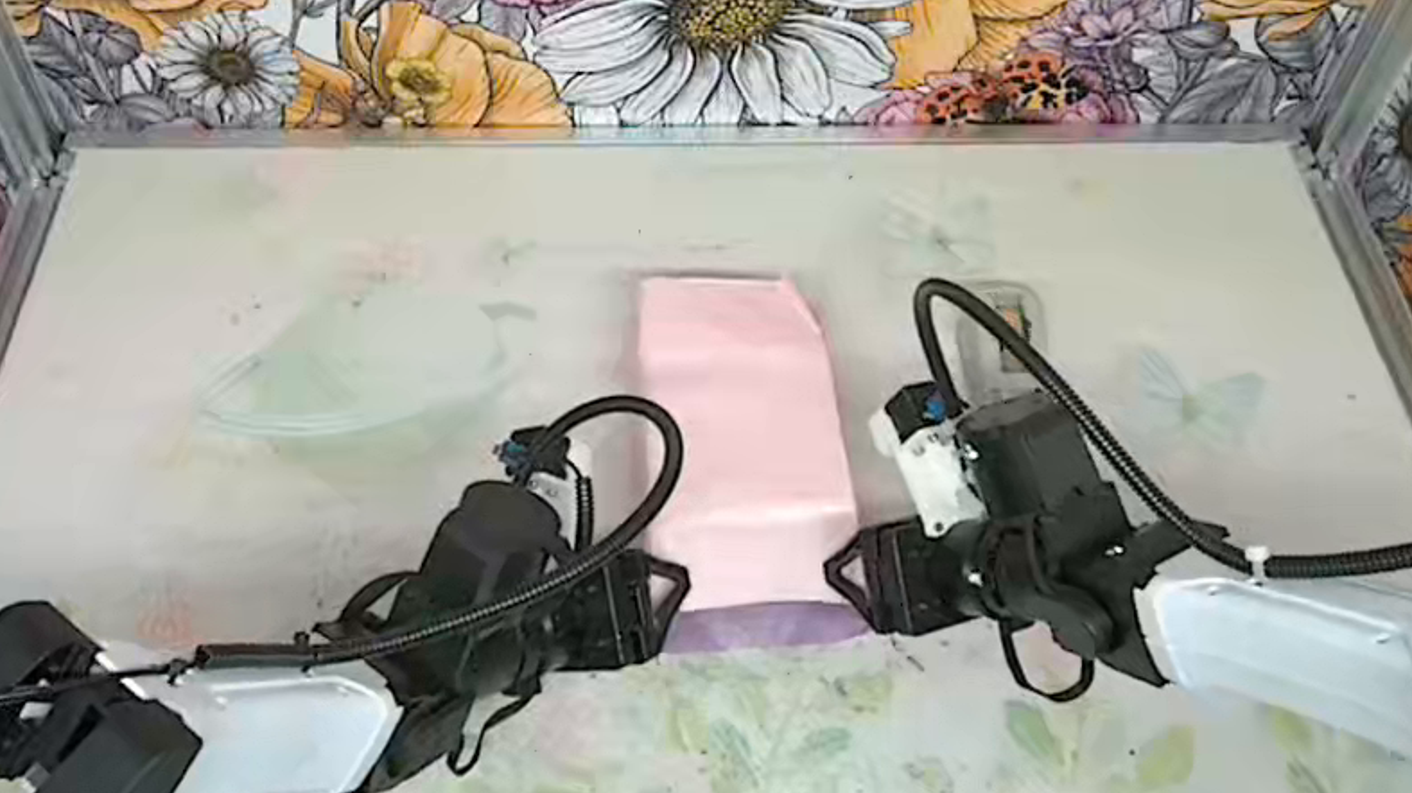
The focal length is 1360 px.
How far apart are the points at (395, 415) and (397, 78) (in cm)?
34.5
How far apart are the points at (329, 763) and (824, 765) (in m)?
0.379
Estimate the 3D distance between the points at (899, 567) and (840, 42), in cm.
54.7
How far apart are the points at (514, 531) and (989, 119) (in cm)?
75.8
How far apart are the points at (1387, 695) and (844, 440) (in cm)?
44.6
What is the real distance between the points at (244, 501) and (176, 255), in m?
0.263
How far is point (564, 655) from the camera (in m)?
0.800
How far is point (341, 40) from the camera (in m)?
1.212
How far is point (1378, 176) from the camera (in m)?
1.239
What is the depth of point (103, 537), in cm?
96.3
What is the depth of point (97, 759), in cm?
46.5
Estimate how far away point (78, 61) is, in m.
1.231
